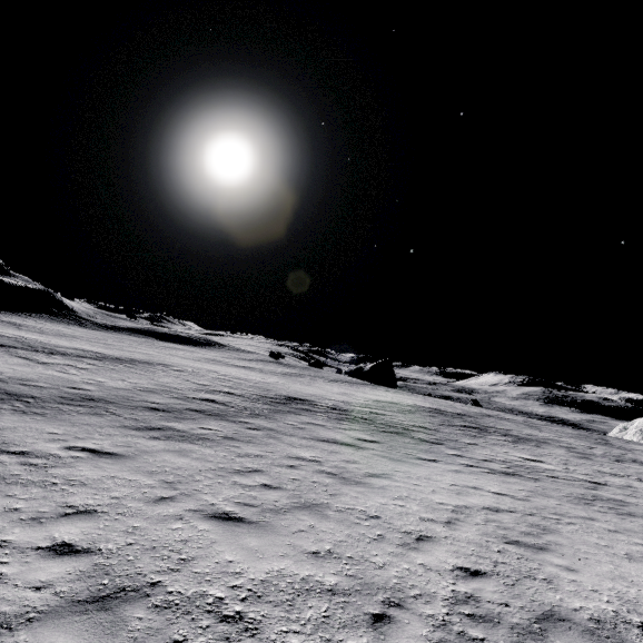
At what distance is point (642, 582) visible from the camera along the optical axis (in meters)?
6.65

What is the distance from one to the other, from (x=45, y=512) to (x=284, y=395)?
20.1m

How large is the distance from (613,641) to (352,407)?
21.2 metres

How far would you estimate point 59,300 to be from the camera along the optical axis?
6865 cm

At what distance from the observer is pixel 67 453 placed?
7.76 meters

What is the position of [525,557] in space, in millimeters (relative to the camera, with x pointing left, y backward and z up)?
(-3797, -6754, -4425)

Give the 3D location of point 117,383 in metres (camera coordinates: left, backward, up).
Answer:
(10.14, -17.57, -3.12)

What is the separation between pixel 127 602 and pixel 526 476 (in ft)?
49.6

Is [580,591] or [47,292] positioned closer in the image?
[580,591]

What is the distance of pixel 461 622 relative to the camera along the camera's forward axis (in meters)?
4.51

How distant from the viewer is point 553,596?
5544 mm

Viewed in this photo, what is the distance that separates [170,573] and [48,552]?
1.52m

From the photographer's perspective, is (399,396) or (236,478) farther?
(399,396)

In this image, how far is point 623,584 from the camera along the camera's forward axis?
641 cm

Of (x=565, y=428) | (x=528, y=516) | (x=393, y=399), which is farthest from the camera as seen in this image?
(x=565, y=428)

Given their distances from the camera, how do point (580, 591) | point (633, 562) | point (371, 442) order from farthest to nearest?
point (371, 442) → point (633, 562) → point (580, 591)

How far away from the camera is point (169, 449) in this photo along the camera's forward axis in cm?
930

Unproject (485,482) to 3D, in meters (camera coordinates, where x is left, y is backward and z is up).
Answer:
(-5.54, -12.20, -5.47)

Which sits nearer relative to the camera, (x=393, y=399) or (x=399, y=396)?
(x=393, y=399)

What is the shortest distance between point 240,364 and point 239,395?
27.1 m

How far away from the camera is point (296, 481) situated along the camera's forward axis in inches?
342

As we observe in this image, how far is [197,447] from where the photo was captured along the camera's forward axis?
9.93 m

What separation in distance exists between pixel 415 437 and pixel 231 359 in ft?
129
